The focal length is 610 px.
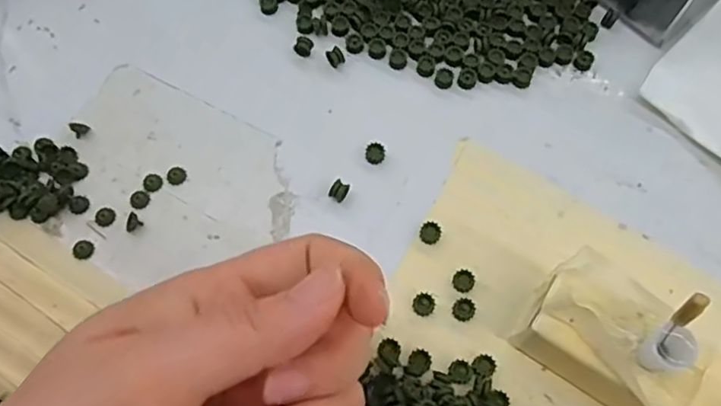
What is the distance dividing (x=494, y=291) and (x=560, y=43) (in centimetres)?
12.6

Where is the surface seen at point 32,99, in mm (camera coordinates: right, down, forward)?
(-152, -48, 286)

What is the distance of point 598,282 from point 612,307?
10 mm

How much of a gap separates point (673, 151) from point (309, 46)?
0.174m

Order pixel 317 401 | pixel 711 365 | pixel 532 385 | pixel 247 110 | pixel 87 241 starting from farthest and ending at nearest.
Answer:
pixel 247 110 → pixel 87 241 → pixel 532 385 → pixel 711 365 → pixel 317 401

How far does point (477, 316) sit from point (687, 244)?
9.6 cm

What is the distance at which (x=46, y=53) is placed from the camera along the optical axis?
29.5 centimetres

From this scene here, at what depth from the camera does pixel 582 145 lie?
274 millimetres

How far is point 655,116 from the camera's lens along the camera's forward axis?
0.279 meters

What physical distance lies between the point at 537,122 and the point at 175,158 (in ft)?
0.541

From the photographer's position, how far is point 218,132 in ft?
0.914

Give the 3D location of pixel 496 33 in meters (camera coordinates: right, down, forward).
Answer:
(0.065, -0.081, 0.292)

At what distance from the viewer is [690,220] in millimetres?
259

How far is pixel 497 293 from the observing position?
248mm

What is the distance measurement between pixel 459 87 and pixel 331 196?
8.1cm

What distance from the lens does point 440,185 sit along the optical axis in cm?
26.8

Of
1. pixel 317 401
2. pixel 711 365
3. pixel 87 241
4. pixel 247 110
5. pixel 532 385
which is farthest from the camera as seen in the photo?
pixel 247 110

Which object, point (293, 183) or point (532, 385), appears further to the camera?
point (293, 183)

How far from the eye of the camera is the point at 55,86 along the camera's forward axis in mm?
288

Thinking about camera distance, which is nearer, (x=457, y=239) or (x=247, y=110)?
(x=457, y=239)

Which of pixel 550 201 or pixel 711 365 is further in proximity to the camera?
pixel 550 201

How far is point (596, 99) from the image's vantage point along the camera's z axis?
28.3 centimetres

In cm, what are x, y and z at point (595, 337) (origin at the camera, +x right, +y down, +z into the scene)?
(7.9, 4.5, 20.3)
